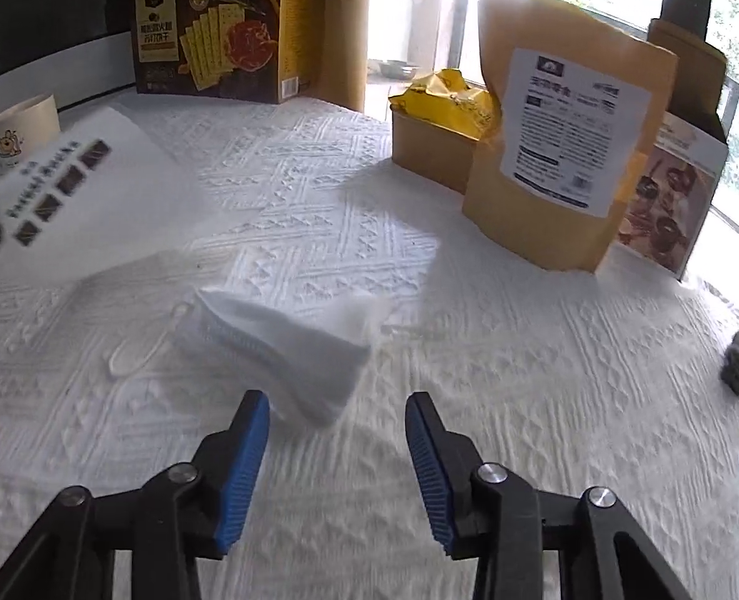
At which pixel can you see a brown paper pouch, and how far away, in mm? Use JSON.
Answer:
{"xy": [567, 144], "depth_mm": 211}

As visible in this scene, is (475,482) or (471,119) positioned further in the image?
(471,119)

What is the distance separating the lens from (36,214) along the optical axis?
5.15 inches

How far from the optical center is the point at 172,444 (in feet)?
0.456

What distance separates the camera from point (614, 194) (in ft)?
0.715

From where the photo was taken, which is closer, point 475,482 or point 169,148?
point 475,482

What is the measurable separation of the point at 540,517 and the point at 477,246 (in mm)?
226

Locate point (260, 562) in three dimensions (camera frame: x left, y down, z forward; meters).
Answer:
(0.037, 0.095, 0.110)

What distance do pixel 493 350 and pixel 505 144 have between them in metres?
0.143

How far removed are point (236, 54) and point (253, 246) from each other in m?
0.397

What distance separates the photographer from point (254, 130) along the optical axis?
403mm

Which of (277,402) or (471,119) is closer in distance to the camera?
(277,402)

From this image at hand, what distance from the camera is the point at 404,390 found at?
0.175 m

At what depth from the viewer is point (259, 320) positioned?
0.515 feet

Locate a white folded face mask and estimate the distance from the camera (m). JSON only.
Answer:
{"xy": [279, 344], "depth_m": 0.150}

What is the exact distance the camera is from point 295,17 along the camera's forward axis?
1.381 feet

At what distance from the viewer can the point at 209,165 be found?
1.083 feet

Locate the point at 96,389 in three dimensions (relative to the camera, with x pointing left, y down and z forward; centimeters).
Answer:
(13.3, 4.5, 15.0)

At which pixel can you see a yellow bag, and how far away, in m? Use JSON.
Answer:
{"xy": [441, 103], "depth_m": 0.313}
